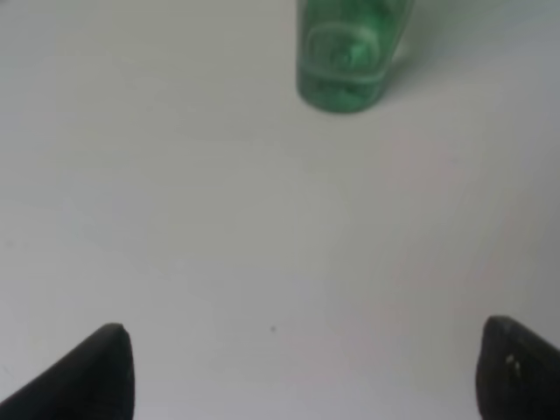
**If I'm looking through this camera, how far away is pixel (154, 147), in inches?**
12.8

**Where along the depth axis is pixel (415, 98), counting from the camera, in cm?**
36.1

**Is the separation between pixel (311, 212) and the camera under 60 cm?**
yep

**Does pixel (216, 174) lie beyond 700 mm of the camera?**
nope

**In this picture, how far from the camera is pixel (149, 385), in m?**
0.268

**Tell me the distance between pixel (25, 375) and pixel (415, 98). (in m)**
0.286

